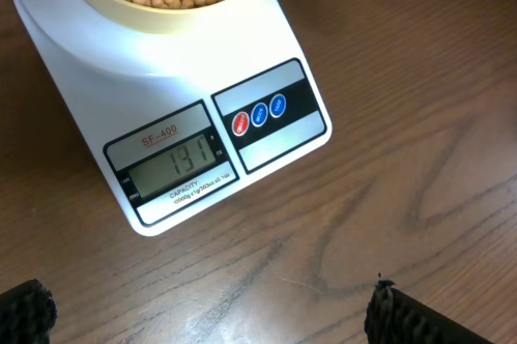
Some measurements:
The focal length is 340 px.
**Not the length, the width: how wide is the display, in cm? Leave out the unit.**
2.0

**Before I go further, how long is the display, in cm? Leave out the unit.**
5.1

**Can you measure the pale yellow bowl at (148, 20) to the display at (167, 169), in cm? Leave out the unit.**
8.3

**Please compare the scale and the pale yellow bowl and say which is nearer to the camera.**
pale yellow bowl

